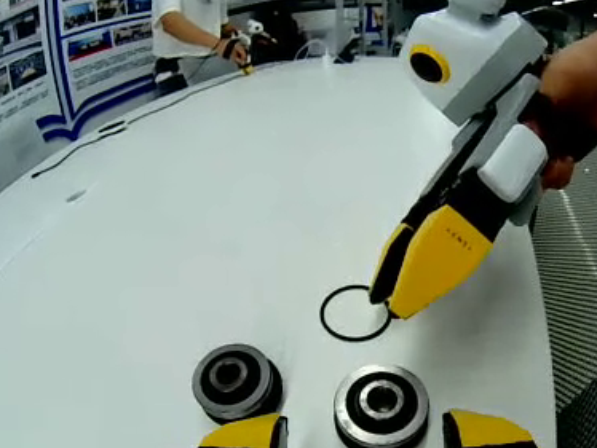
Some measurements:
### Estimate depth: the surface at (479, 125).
174 mm

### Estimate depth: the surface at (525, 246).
222 mm

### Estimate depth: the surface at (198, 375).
152 mm

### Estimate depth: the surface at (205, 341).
195 mm

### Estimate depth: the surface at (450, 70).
163 mm

